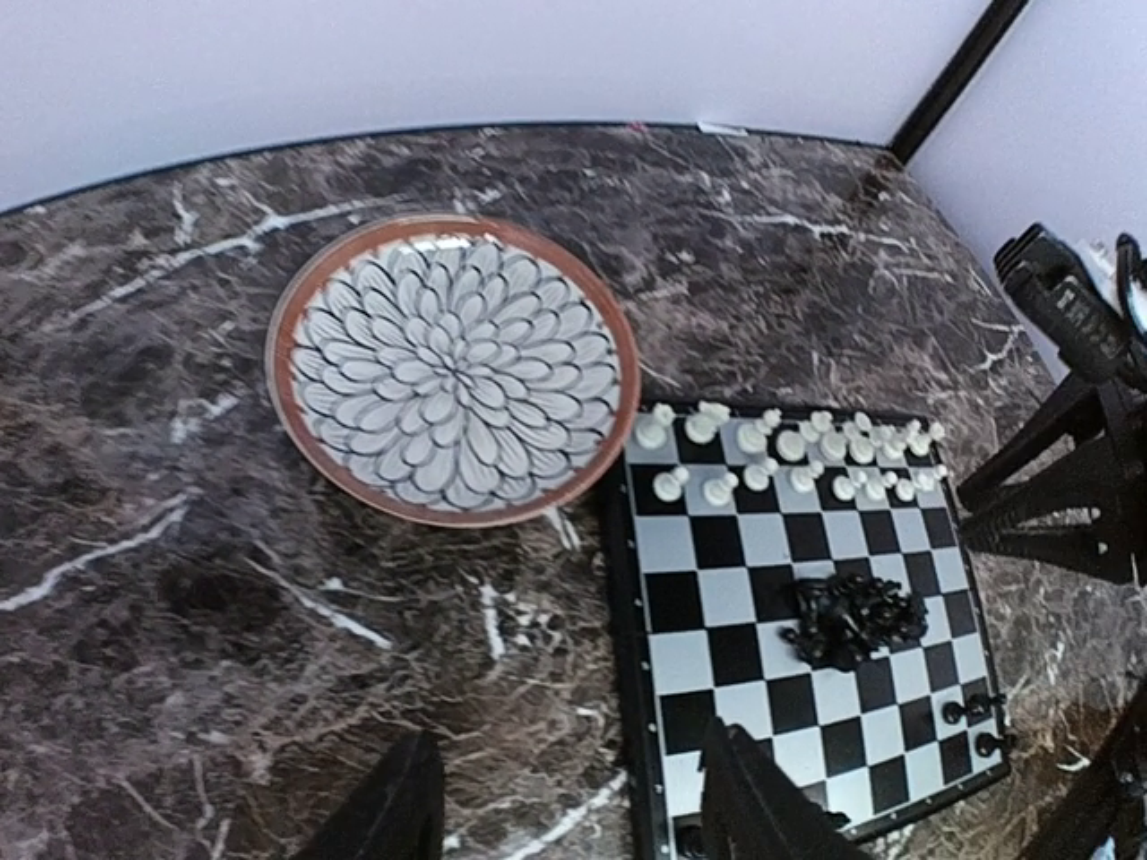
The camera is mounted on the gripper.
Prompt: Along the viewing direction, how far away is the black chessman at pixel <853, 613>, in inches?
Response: about 12.3 in

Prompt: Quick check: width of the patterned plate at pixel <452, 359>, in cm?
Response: about 20.2 cm

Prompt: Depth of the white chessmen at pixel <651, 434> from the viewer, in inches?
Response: about 13.6 in

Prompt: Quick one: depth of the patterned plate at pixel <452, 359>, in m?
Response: about 0.355 m

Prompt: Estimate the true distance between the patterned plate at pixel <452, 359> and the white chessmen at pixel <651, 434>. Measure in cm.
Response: about 12.3 cm

